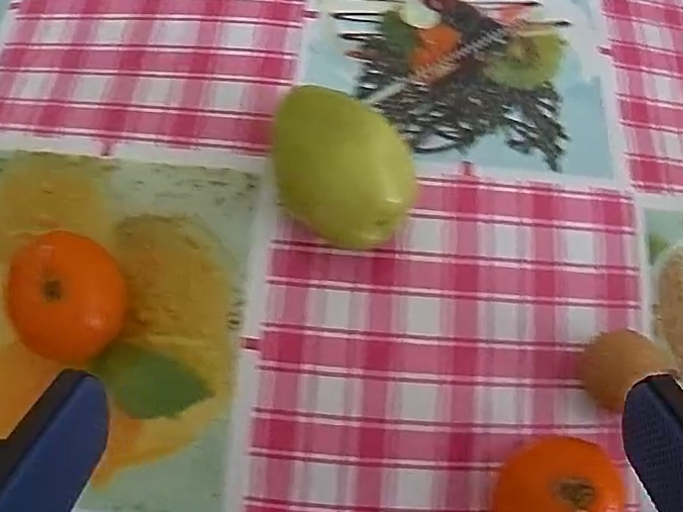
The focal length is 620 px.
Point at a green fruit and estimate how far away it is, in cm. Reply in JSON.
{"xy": [347, 177], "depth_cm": 16.7}
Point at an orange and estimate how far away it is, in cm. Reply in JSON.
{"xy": [560, 491], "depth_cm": 13.8}
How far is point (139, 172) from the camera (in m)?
0.199
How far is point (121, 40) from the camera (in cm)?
22.0
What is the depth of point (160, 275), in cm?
18.6
